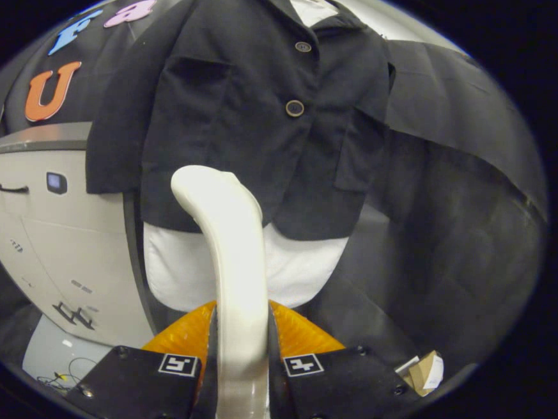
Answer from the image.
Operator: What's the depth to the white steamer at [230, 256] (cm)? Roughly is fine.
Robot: 11 cm
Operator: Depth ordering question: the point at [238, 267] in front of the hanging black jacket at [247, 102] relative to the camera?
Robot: Yes
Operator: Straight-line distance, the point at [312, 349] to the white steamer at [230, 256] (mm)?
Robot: 74 mm
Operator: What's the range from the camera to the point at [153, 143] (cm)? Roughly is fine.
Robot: 20 cm
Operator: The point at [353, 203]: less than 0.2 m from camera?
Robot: No
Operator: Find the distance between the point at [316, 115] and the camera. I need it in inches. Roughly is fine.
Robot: 10 in
